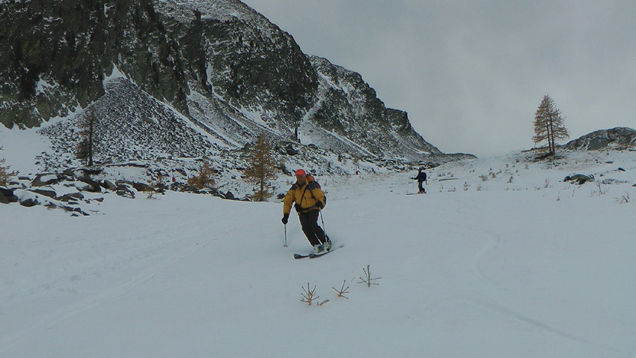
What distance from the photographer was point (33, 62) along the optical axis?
41031 millimetres

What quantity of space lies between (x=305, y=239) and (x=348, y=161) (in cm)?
3901

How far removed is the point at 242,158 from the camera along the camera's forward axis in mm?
35938

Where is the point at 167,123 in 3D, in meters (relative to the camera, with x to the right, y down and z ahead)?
(-22.50, -8.36, 48.47)

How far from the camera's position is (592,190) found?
28.3ft

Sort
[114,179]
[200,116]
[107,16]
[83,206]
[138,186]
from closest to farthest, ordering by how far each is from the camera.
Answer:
[83,206] → [138,186] → [114,179] → [107,16] → [200,116]

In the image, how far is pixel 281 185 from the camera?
26734 millimetres

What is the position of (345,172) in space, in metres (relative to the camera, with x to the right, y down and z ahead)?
(3.50, -0.81, 41.41)

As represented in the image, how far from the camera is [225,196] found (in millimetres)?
21547

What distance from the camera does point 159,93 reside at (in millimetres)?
60844

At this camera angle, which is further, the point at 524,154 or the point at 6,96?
the point at 6,96

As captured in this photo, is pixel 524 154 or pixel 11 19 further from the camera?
pixel 11 19

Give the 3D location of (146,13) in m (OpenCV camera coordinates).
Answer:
(-33.73, -32.55, 63.47)

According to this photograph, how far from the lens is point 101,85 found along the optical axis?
156 ft

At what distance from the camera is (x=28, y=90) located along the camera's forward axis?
1561 inches

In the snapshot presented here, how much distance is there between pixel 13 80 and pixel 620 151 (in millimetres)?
62682

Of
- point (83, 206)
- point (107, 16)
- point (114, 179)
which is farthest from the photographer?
point (107, 16)

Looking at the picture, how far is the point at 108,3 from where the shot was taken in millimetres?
54312

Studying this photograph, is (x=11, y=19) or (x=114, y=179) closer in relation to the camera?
(x=114, y=179)

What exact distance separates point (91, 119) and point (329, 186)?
85.5 ft

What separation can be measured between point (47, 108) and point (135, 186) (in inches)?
1412

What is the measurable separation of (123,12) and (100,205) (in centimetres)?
6199

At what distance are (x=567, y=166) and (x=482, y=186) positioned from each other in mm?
10856
